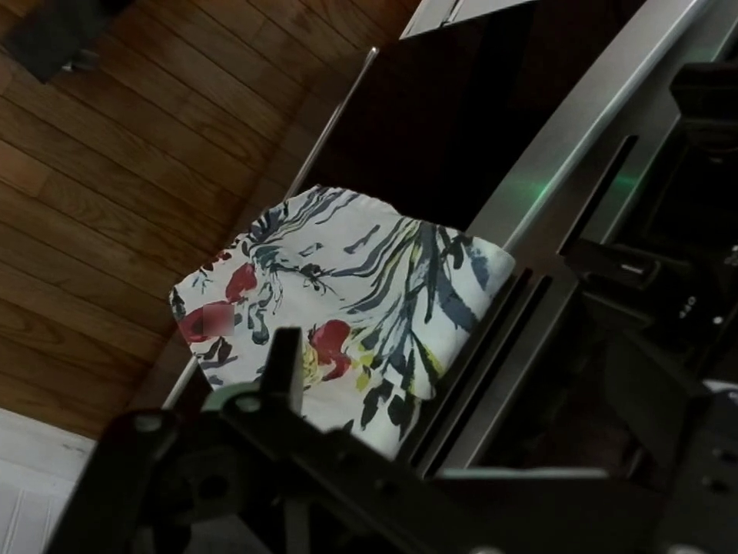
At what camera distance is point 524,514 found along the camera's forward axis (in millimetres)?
88

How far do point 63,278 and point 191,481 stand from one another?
0.943m

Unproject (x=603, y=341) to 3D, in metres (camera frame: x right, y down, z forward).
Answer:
(0.122, 0.033, 0.298)

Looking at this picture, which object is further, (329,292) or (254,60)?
(254,60)

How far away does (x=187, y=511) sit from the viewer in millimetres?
112

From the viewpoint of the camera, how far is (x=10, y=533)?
72.5 centimetres

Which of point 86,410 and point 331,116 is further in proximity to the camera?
point 86,410

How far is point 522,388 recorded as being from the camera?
0.314m

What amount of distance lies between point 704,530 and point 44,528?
907mm

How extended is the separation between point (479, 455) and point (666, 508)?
0.813 ft

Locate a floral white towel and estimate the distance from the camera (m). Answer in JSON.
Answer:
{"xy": [354, 300], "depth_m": 0.373}

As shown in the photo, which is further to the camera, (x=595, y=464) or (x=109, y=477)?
(x=595, y=464)

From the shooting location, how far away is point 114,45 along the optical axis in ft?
2.853

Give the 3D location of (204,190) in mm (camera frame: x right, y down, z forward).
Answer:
(-288, -151, 978)

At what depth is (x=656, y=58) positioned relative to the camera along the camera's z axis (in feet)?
1.067

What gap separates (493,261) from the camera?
0.301 meters

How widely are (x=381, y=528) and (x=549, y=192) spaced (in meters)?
0.263

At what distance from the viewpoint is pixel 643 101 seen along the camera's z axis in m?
0.329
